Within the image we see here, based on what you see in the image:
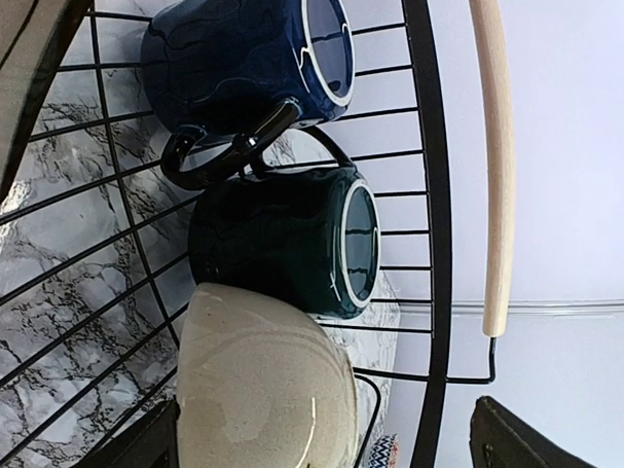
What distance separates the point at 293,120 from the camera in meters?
0.144

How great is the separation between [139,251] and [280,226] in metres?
0.074

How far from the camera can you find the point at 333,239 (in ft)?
0.496

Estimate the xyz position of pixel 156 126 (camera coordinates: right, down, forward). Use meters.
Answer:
(-0.093, -0.065, 0.188)

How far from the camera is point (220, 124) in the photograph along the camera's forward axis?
0.154m

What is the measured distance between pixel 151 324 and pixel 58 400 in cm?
7.2

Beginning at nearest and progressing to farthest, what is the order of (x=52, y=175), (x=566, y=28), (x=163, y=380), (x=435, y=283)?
(x=52, y=175) → (x=163, y=380) → (x=435, y=283) → (x=566, y=28)

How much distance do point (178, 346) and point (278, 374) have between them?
113mm

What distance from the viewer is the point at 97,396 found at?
14.2 cm

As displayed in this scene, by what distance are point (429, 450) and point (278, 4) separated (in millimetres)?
248

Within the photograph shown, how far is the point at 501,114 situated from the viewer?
176mm

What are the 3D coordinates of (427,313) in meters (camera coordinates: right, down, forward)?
(0.319, 0.219, 0.909)

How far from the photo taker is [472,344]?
2.697 ft

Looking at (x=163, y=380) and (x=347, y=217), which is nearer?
(x=347, y=217)

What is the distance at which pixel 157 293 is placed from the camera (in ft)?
0.610

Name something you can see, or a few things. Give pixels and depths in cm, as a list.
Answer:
- cream bowl (265,385): 11.2 cm
- mugs (245,45): 12.6 cm

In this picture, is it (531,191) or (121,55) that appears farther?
(531,191)

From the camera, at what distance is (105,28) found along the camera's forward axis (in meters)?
0.145
